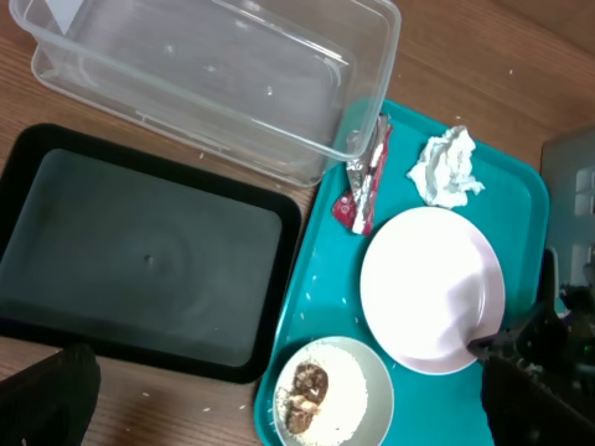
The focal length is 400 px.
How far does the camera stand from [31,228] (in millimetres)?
372

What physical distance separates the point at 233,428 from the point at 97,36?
427 mm

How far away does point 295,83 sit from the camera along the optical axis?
18.68 inches

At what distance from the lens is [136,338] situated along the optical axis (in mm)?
380

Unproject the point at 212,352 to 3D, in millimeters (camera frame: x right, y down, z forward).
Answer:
(-84, 128, 397)

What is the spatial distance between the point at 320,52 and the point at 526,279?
1.258ft

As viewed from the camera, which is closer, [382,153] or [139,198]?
[139,198]

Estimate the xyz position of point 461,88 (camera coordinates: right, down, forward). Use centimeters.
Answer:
(22.3, -18.3, 54.7)

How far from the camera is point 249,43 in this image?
0.468 meters

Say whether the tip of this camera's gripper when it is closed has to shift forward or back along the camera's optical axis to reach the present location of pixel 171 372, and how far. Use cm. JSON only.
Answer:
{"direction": "forward", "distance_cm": 28.8}

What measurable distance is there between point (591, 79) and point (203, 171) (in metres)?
0.613

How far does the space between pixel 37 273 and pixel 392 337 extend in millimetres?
362

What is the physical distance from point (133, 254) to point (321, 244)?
196mm

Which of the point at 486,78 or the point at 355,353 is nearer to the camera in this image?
the point at 355,353

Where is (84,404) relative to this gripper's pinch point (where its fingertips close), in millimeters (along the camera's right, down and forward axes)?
(-46, 7, -6)

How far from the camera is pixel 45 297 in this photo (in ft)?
1.197

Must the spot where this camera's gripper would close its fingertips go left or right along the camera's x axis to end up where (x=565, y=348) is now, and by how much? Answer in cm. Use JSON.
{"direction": "right", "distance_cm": 23.1}

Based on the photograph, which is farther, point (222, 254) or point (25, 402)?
point (222, 254)

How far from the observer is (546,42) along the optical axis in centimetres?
60.9

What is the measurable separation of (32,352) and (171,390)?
0.420 ft

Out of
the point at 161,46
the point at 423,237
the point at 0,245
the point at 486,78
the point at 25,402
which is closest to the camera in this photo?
the point at 25,402

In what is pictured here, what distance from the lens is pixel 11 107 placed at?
15.25 inches

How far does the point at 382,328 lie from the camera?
0.439m

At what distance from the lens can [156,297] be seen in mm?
391

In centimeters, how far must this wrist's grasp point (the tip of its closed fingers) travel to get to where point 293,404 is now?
32.2

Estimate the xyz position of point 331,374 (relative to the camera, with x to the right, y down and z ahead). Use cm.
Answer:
(3.5, 15.4, 40.8)

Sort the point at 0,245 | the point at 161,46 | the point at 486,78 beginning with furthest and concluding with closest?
the point at 486,78 > the point at 161,46 > the point at 0,245
